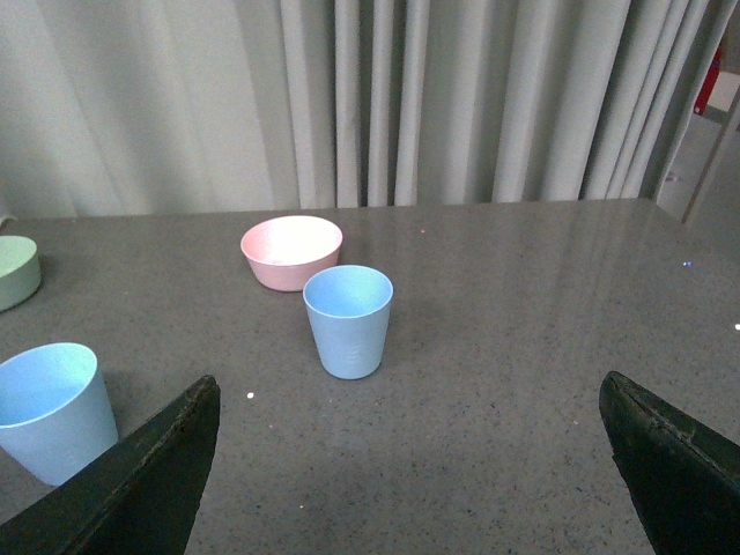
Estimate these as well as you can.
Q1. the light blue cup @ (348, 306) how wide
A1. 6.5 cm.

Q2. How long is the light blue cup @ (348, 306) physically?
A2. 10.3 cm.

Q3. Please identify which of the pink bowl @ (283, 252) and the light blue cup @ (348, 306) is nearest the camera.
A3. The light blue cup.

